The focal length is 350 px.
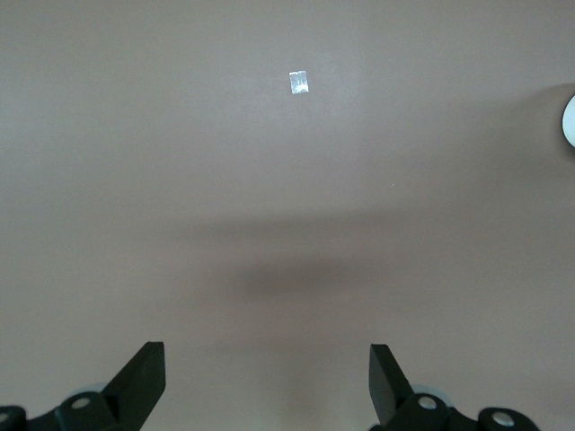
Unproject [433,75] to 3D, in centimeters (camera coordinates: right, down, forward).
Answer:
(20.7, -20.7, 49.9)

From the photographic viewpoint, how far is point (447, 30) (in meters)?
0.487

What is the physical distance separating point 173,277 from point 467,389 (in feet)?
1.776

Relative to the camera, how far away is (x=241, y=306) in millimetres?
580

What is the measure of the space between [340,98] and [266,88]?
11.0 centimetres

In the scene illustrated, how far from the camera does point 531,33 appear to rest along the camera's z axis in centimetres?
48.5

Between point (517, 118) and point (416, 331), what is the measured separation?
1.201ft

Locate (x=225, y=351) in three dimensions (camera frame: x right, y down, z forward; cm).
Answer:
(-11.3, 22.8, 59.9)

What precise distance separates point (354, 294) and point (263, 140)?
28.5cm

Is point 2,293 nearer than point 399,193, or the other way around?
point 399,193

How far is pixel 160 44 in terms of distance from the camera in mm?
498

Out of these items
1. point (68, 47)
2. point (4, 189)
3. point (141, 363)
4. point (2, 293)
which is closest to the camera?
point (141, 363)

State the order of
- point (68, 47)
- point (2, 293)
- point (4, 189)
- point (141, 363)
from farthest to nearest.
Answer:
1. point (2, 293)
2. point (4, 189)
3. point (68, 47)
4. point (141, 363)

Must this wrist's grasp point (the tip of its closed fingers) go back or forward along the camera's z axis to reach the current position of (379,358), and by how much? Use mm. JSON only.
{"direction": "back", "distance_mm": 30}

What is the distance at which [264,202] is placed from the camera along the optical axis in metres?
0.542

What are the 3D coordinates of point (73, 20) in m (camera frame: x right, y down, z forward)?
(-0.310, -0.285, 0.494)

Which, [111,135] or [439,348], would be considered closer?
[111,135]

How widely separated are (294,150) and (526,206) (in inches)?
14.55

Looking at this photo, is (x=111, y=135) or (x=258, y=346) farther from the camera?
(x=258, y=346)

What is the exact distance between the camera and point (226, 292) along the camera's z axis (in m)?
0.575

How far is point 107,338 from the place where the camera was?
598mm

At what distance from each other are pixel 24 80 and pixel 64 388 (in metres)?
0.522

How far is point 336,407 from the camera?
61.7cm

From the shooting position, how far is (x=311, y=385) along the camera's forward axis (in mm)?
609

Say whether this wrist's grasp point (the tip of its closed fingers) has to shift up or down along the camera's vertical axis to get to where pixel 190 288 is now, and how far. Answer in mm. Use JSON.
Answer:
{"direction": "down", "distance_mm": 52}

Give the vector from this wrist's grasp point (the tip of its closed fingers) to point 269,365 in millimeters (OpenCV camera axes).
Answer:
(-25, 190, 438)

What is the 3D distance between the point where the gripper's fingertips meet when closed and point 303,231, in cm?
39.0
